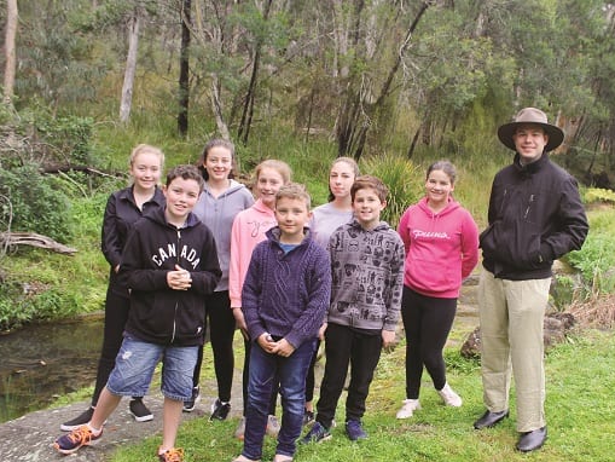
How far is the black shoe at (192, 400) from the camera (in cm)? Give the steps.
Edges: (197, 386), (186, 412)
Physical span parallel to the image plane ≈ 19.7 cm
Span in the image = √((197 − 186)² + (412 − 386)²) = 28 px
Focal length ≈ 580 px
Depth = focal length × physical span ÷ span in the image = 580 × 19.7 ÷ 28 = 408.1 cm
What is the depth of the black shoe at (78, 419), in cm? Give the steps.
Edges: (60, 429), (94, 409)
Physical span parallel to the image plane ≈ 23.4 cm
Span in the image = √((94 − 60)² + (429 − 409)²) = 39 px
Depth = focal length × physical span ÷ span in the image = 580 × 23.4 ÷ 39 = 348.0 cm
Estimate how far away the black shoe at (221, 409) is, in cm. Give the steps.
Edges: (218, 399), (211, 420)
Physical span parallel to the image plane ≈ 14.8 cm
Span in the image = √((218 − 211)² + (420 − 399)²) = 22 px
Depth = focal length × physical span ÷ span in the image = 580 × 14.8 ÷ 22 = 390.2 cm
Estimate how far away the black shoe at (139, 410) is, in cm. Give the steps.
Edges: (132, 399), (148, 421)
Physical span parallel to the image plane ≈ 17.7 cm
Span in the image = √((148 − 132)² + (421 − 399)²) = 27 px
Depth = focal length × physical span ÷ span in the image = 580 × 17.7 ÷ 27 = 380.2 cm
